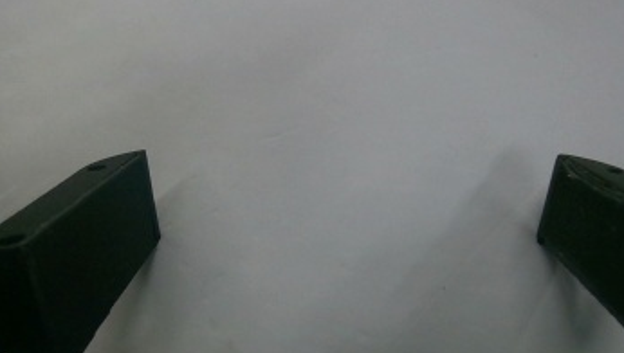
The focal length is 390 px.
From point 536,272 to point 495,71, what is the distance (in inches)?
2.40

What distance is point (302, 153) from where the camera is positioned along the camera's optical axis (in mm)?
105

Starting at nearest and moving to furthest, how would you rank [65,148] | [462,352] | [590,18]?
[462,352], [65,148], [590,18]

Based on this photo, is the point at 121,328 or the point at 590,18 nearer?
the point at 121,328

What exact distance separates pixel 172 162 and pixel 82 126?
0.093 feet

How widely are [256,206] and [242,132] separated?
0.022m

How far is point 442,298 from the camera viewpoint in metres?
0.090

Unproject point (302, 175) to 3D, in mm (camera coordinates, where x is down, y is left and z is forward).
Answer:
(0, 2, 102)

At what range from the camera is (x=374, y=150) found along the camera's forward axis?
10.6 centimetres

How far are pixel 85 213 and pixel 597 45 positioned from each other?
149 millimetres

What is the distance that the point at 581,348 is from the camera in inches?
3.35

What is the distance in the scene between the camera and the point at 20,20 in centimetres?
12.4

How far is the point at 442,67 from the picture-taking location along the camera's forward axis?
118 millimetres

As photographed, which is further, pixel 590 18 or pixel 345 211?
pixel 590 18

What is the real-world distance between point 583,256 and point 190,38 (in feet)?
0.384

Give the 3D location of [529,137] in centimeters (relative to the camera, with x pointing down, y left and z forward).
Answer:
(-1.1, -6.1, 10.8)

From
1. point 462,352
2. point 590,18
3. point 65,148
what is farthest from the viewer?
point 590,18

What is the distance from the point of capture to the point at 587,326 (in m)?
0.087

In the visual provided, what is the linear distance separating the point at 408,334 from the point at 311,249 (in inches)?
1.15

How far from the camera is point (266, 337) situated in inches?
3.40

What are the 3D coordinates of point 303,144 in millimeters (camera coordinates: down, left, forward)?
(-9, 2, 106)

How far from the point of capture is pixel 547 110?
11.2 cm

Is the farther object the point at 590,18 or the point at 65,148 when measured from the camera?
the point at 590,18
